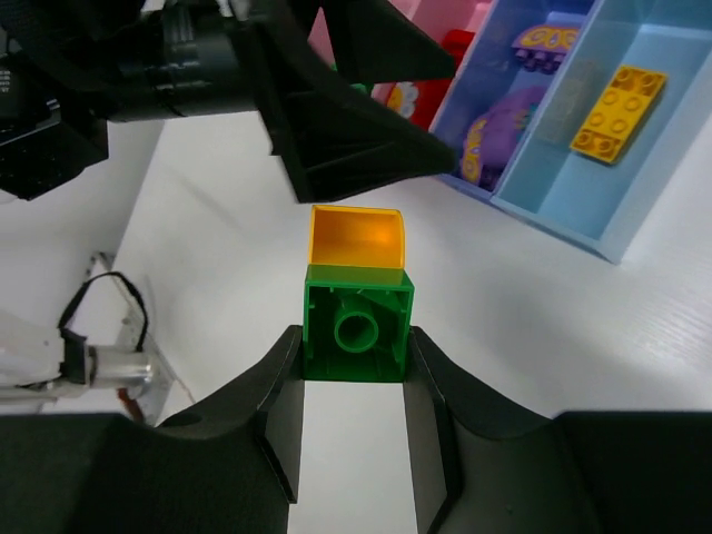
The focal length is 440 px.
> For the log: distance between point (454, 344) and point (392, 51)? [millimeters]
231 mm.
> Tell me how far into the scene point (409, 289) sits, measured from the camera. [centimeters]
12.4 cm.
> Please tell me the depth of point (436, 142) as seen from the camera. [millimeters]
224 mm.
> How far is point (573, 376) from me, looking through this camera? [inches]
12.2 in.
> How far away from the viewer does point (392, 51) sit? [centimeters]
27.7 cm.
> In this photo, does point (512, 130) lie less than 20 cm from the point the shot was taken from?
No.
